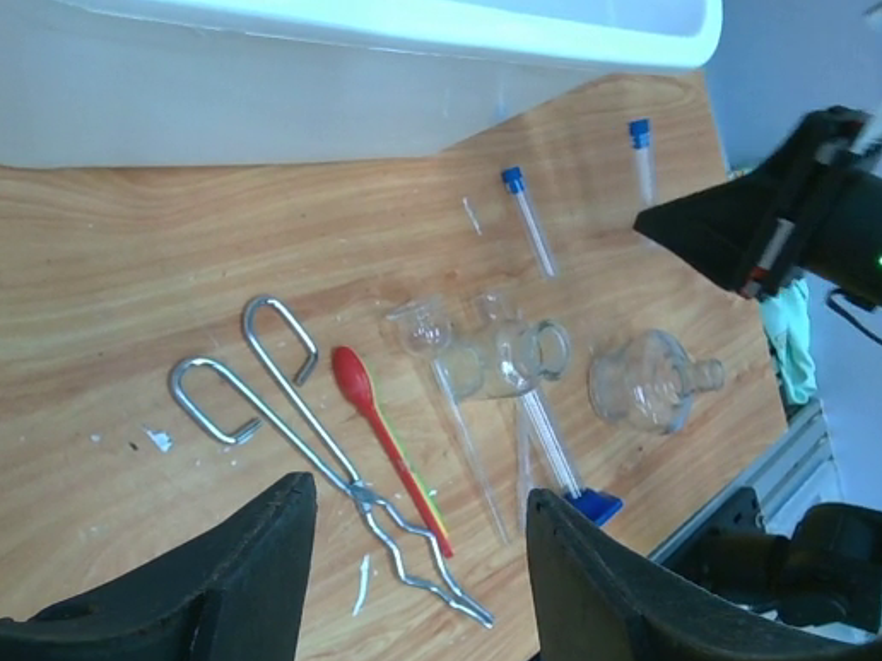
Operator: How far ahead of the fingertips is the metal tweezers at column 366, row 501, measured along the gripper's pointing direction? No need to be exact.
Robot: 12 cm
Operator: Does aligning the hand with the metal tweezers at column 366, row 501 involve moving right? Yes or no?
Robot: no
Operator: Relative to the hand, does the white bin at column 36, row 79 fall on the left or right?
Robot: left
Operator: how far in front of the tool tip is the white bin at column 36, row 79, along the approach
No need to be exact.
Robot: 13 cm
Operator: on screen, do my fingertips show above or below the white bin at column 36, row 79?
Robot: below
